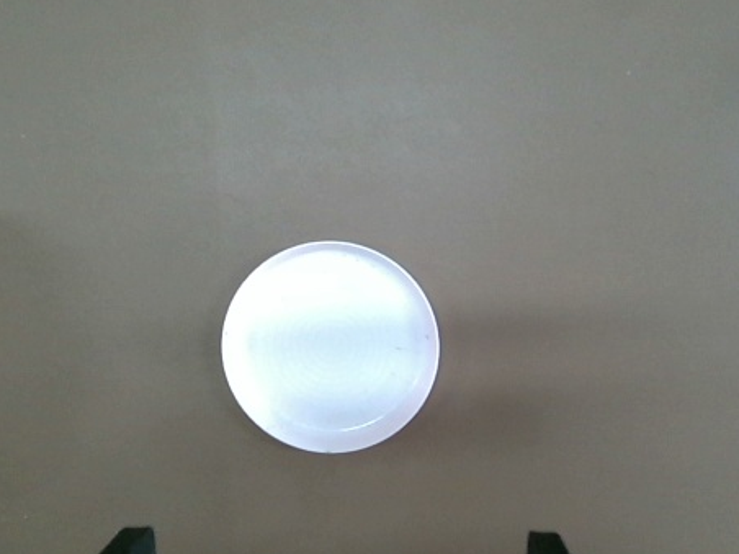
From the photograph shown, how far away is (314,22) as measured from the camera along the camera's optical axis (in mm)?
531

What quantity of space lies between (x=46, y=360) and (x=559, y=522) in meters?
0.49

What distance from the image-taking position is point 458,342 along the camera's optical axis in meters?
0.56

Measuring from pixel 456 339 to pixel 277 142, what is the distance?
0.23 m

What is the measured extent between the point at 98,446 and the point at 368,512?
25.2 cm

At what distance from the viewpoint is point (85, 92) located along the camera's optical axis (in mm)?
538

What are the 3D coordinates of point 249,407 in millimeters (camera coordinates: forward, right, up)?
(545, -104, -114)

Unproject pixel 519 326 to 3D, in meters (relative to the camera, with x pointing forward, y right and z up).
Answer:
(0.553, 0.132, -0.044)

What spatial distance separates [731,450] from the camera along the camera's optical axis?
1.845 ft

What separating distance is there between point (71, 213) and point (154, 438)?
0.21 metres

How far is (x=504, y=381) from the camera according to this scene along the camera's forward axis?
559 mm

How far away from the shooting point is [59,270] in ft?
1.82

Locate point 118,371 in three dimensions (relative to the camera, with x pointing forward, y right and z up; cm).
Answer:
(56.2, -22.2, -8.4)

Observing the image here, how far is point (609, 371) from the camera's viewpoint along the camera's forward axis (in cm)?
55.7

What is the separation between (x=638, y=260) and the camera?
21.51 inches

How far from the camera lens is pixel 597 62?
53.0cm

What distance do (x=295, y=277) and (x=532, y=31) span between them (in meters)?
0.28

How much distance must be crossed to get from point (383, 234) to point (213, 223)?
14.5 cm
